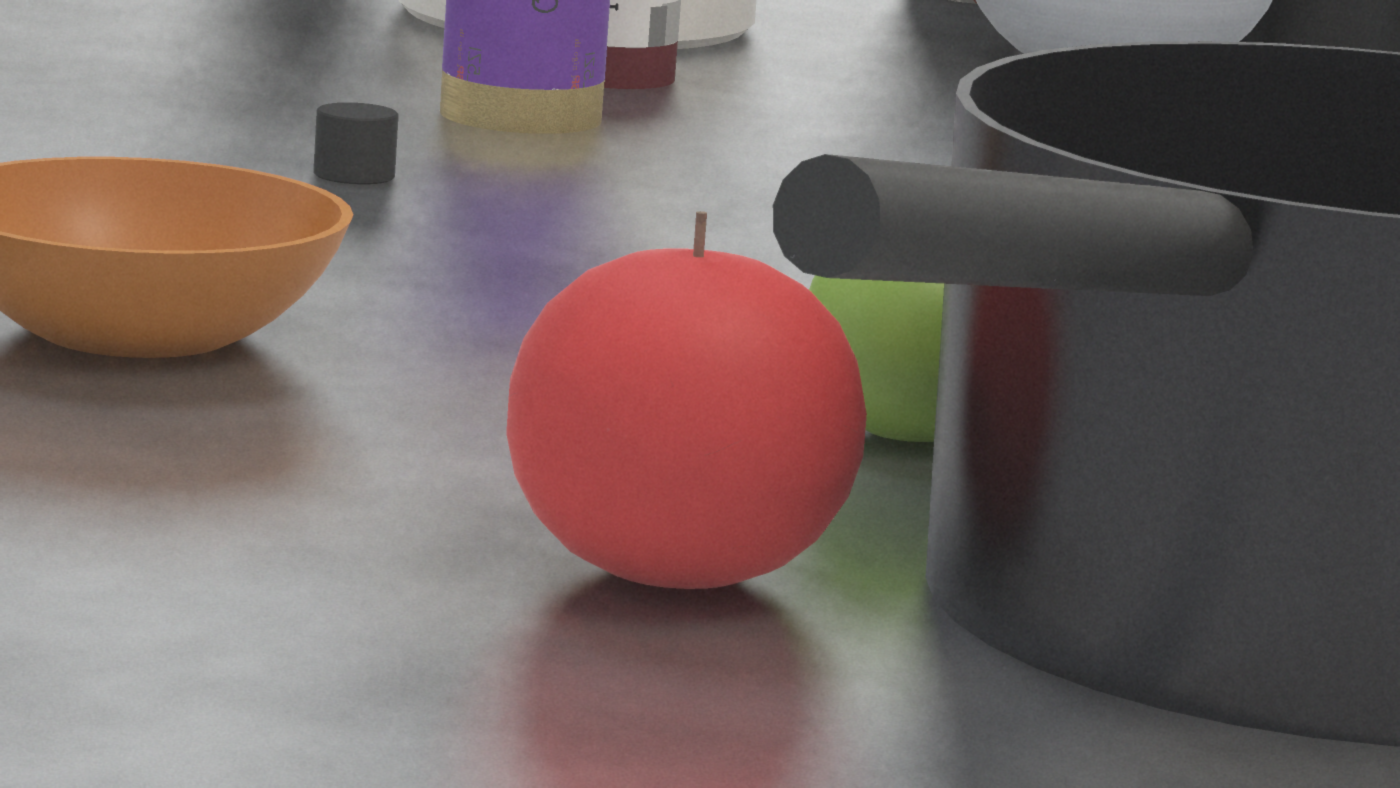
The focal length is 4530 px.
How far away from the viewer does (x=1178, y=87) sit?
1.12m

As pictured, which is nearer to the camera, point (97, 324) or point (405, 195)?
point (97, 324)

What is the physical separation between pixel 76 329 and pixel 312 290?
0.12m

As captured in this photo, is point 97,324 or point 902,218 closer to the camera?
point 902,218

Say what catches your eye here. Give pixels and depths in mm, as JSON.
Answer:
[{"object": "bowl", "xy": [157, 283], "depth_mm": 1166}]

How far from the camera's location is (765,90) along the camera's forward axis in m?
1.62

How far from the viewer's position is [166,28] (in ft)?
5.42

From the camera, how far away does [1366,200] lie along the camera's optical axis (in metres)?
1.13

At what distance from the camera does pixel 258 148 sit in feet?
4.80

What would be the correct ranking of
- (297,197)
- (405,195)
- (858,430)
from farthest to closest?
1. (405,195)
2. (297,197)
3. (858,430)

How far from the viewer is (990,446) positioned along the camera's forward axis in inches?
39.59

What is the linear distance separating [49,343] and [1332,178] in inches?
13.46

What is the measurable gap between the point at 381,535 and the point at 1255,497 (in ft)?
0.71

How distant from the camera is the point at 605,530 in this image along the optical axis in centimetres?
100.9

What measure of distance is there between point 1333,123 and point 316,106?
0.50 m

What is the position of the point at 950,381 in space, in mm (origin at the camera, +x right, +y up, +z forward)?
(57, 3, 1027)

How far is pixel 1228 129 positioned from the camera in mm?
1124

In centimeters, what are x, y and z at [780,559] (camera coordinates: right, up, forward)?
(1.8, -3.7, 102.3)
